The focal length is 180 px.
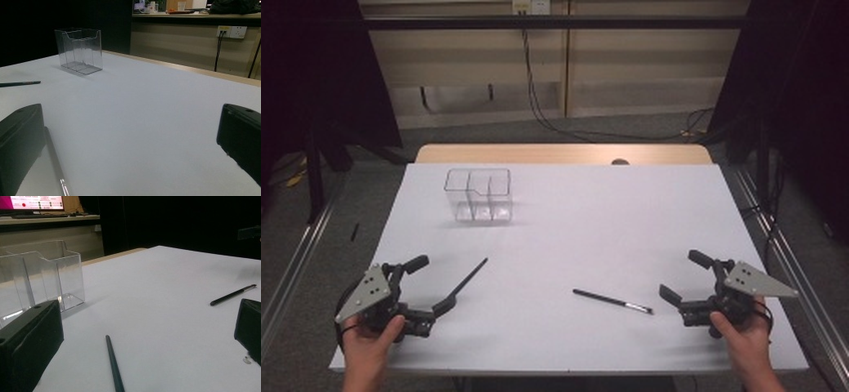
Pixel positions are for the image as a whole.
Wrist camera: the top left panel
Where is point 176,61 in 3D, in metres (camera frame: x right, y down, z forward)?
(0.407, -0.332, 1.626)

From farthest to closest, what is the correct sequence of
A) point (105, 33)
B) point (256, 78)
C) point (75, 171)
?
point (256, 78) → point (105, 33) → point (75, 171)

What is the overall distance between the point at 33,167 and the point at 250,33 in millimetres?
1490

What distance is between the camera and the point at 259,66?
1318 millimetres

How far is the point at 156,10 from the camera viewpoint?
1884mm

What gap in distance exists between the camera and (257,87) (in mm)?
366

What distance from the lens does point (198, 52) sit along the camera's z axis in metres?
1.491

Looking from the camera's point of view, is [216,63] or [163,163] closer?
[163,163]

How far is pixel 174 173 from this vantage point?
0.184m

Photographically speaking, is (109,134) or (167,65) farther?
(167,65)

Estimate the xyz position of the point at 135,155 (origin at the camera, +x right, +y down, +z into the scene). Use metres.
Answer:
(0.006, 0.066, 0.204)

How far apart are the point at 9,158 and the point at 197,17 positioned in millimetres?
1514

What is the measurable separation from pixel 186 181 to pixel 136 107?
14.6 cm

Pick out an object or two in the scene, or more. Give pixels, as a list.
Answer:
- clear plastic compartment holder [80, 49]

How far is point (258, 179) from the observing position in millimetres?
68

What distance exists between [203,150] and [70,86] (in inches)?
11.14

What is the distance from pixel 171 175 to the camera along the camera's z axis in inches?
7.15

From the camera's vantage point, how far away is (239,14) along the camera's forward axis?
122.5 cm
